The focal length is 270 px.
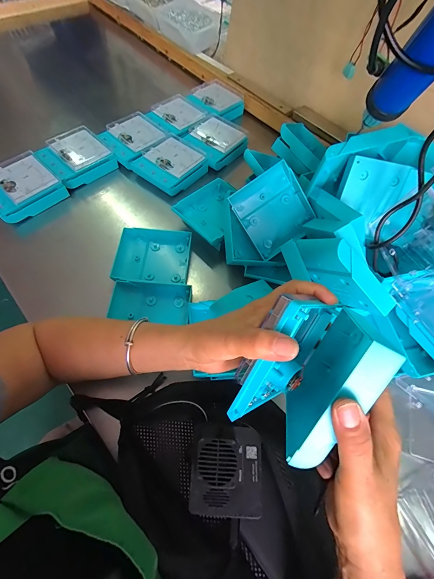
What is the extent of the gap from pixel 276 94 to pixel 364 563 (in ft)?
2.640

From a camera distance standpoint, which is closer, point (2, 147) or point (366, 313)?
point (366, 313)

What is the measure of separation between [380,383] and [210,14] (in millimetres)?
972

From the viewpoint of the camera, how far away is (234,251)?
42.7 centimetres

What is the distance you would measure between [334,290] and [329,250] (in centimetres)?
6.9

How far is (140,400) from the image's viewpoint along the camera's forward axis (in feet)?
1.127

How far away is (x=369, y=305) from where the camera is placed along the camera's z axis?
34.5cm

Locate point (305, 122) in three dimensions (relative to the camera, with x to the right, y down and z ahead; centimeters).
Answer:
(20.6, -38.7, 62.7)

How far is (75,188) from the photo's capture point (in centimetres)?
51.5

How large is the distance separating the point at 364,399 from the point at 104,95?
0.939 m

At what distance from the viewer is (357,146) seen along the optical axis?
1.135ft

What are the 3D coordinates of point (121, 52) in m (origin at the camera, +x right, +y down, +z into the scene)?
(-0.350, -0.869, 0.991)

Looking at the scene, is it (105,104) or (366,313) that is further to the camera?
(105,104)

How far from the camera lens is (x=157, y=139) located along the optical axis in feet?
1.788

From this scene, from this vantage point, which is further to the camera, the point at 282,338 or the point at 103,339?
the point at 103,339

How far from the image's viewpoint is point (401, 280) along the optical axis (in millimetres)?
368

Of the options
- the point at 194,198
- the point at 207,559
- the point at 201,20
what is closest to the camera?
the point at 207,559

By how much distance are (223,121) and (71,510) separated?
0.677 m

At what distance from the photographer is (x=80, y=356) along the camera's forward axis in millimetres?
290

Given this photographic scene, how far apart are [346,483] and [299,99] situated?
0.720 m

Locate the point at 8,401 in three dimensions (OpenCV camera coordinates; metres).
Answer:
(-0.193, 0.103, 0.249)

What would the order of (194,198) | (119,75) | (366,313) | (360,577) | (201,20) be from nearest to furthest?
1. (360,577)
2. (366,313)
3. (194,198)
4. (201,20)
5. (119,75)

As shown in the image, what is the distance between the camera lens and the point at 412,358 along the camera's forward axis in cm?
38.5
